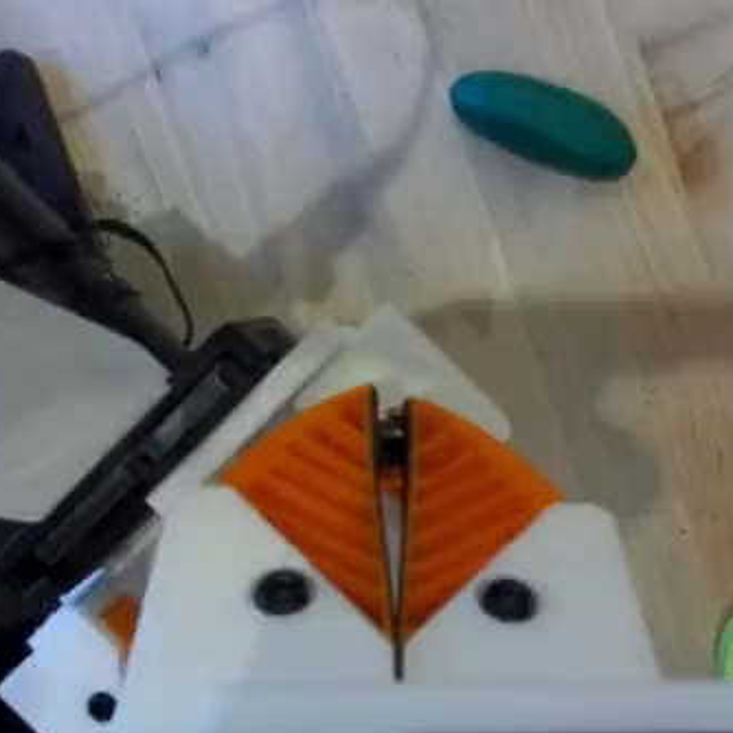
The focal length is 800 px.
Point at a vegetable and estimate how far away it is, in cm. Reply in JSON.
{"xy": [543, 123], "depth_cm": 36.4}
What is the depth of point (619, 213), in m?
0.39
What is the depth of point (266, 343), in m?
0.23
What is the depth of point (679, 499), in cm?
39.8
